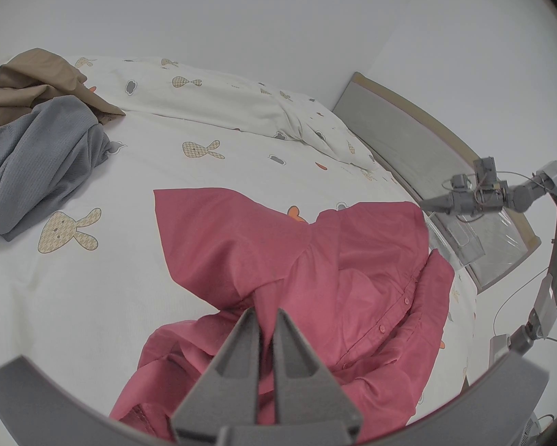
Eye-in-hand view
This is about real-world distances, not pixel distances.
(1) Measure the spot at pixel (392, 253) to the spot at pixel (411, 268), straight line.
Solution: 6.3 cm.
(2) Distance of the spot at pixel (221, 77) relative to the spot at pixel (378, 81)?
Solution: 111.9 cm.
(3) From where this photo was taken, how far away is the spot at pixel (392, 253)?
Solution: 28.1 cm.
(4) Which has the lower depth value, the spot at pixel (402, 330) or the spot at pixel (411, 268)?
Solution: The spot at pixel (402, 330).
(5) Out of the spot at pixel (149, 297) and the spot at pixel (167, 160), which is closer in?
Solution: The spot at pixel (149, 297).
(6) Which is closer: the spot at pixel (378, 81), the spot at pixel (221, 77)?
Solution: The spot at pixel (221, 77).
